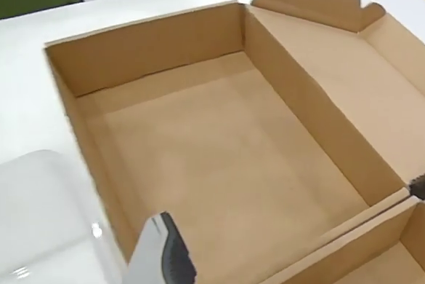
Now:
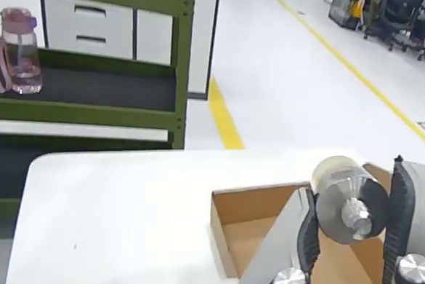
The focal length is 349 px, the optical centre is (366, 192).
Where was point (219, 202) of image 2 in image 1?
[59, 61]
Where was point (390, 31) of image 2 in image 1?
out of view
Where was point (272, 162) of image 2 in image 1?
[159, 2]
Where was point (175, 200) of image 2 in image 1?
[23, 74]
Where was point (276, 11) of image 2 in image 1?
out of view
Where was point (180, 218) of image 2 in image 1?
[31, 95]
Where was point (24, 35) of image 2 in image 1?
out of view
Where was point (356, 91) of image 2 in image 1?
out of view
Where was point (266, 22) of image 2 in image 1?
out of view
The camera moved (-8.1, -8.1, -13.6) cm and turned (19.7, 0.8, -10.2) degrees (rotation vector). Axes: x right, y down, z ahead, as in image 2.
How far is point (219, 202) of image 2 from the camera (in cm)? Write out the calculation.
In image 1: (59, 61)
Lens distortion: too large to triangulate
Depth ≈ 50.4 cm
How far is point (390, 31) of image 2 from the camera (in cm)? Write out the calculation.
In image 1: out of view, so can't triangulate
Depth ≈ 412.5 cm
